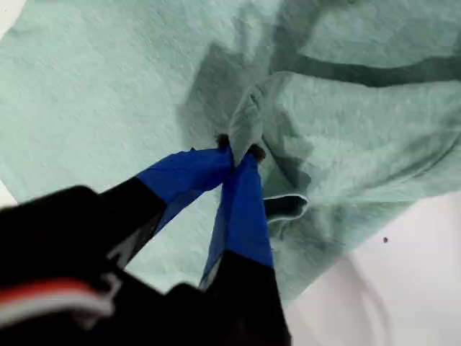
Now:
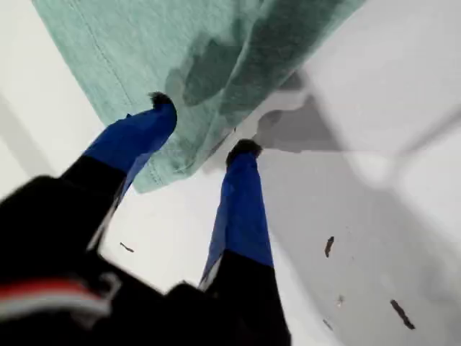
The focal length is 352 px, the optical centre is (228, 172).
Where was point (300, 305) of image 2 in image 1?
out of view
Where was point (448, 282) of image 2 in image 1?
out of view
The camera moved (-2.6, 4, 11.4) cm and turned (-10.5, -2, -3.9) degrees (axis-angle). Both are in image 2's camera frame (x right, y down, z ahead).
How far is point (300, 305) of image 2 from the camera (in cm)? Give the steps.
Same point in image 1: out of view, so can't triangulate
Estimated depth ≈ 18.3 cm
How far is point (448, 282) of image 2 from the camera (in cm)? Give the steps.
Same point in image 1: out of view, so can't triangulate
Estimated depth ≈ 13.4 cm
